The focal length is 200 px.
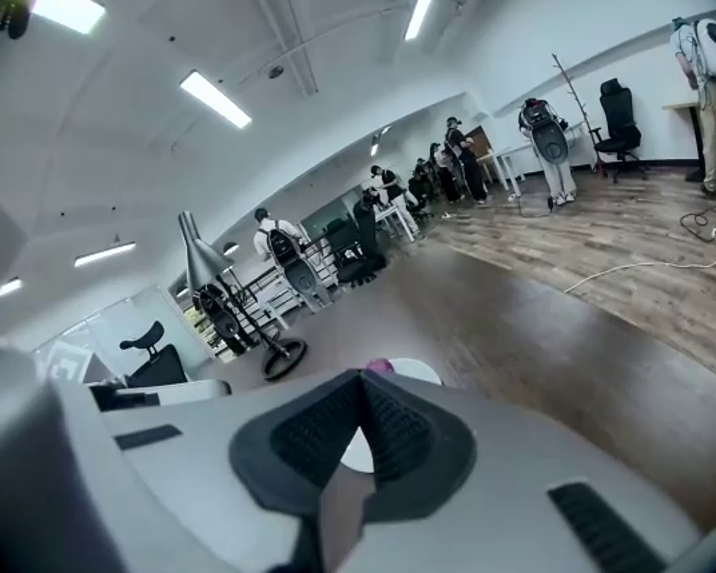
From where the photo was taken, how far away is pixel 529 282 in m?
0.26

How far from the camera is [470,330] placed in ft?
0.88

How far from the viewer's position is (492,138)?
117.44 inches

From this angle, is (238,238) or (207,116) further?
(238,238)

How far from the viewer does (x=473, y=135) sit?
3.24 meters

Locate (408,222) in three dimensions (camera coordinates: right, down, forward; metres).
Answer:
(1.028, -1.317, 3.952)

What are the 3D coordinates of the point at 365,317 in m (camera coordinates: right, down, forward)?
(0.018, 0.077, 0.504)

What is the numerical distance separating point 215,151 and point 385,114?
3.28 metres

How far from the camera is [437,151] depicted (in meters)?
3.82

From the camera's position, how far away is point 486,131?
117.68 inches

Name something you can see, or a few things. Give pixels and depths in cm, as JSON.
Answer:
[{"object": "plate", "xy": [416, 371], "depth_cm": 26.8}]

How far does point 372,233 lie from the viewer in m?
2.30

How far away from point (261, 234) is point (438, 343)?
2579 mm

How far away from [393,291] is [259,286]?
446.1 centimetres

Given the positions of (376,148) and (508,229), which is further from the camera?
(376,148)

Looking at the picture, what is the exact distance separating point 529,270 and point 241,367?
196.7 centimetres

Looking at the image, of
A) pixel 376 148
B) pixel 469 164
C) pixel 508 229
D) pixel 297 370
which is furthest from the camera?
pixel 376 148

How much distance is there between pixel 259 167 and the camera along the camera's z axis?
3.27 m
